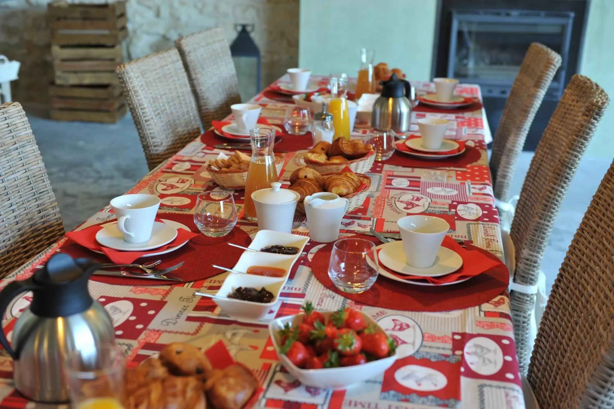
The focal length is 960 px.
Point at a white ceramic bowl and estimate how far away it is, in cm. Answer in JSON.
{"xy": [329, 373], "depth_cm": 148.1}
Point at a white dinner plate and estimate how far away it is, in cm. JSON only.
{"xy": [164, 252], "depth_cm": 190.9}
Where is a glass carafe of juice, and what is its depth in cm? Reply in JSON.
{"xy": [259, 167], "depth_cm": 213.3}
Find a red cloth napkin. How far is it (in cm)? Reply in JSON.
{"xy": [119, 255], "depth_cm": 187.6}
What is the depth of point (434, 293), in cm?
180.3
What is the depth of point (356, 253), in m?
1.783
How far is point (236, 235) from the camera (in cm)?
203.7
